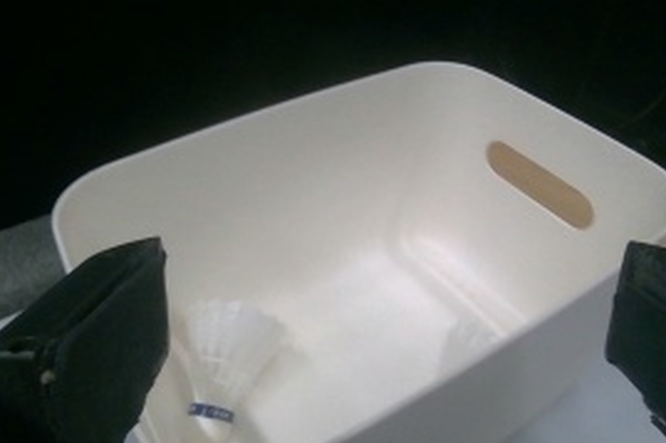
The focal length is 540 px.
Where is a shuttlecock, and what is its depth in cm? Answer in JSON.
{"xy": [226, 365], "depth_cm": 35.1}
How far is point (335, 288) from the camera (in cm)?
39.7
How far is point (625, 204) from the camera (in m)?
0.278
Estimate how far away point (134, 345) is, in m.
0.080
